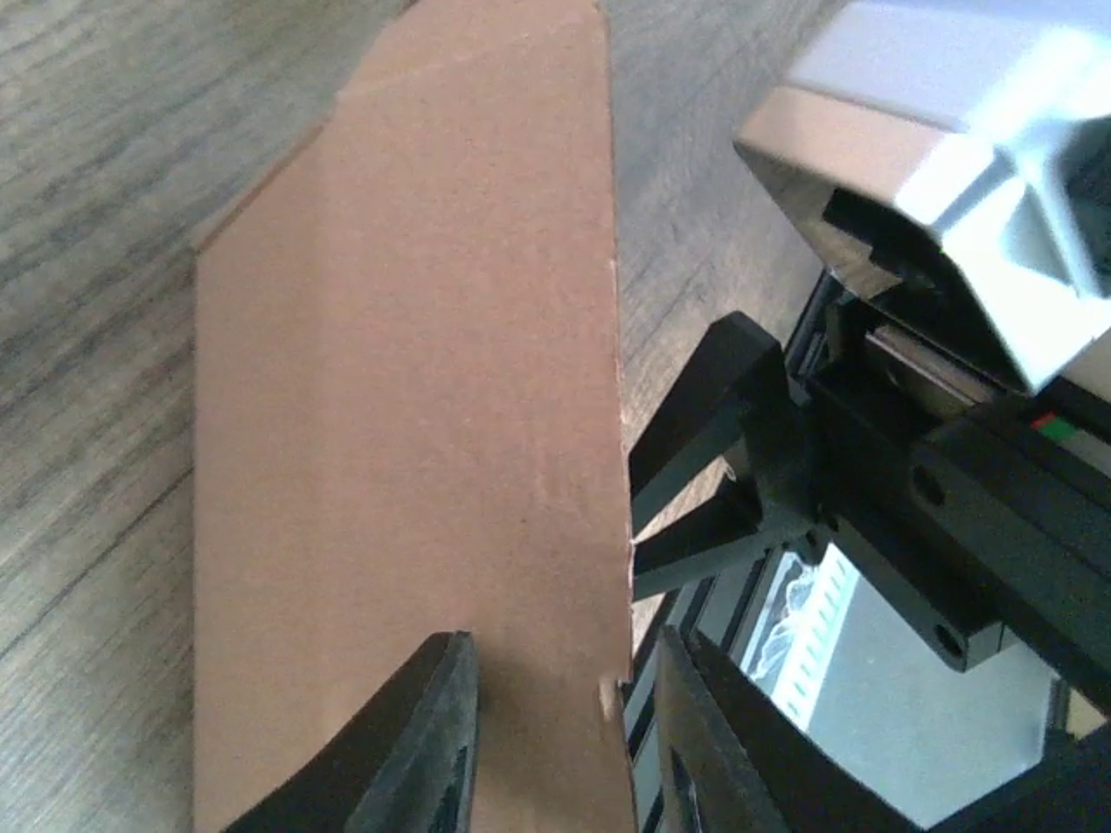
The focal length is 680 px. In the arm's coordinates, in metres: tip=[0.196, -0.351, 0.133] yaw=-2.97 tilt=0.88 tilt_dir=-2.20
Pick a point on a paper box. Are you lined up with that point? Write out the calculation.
Paper box: at (410, 460)
Going straight down, the gripper lands at: (566, 670)
Offset right in the image: about -0.011 m
Offset up in the image: about 0.030 m
Image right, in the arm's axes = (cos(yaw), sin(yaw)) = (cos(-2.97), sin(-2.97)) = (-0.985, -0.171)
Image up, in the arm's axes = (-sin(yaw), cos(yaw)) = (0.171, -0.985)
Move = offset right * image right + offset up * image up = -0.011 * (-0.985, -0.171) + 0.030 * (0.171, -0.985) = (0.016, -0.028) m
New position = tip + move = (0.196, -0.351) + (0.016, -0.028) = (0.212, -0.379) m
Length of the move = sqrt(0.016^2 + (-0.028)^2) = 0.032 m
Lined up (within 0.02 m)? 0.032 >= 0.02, so no
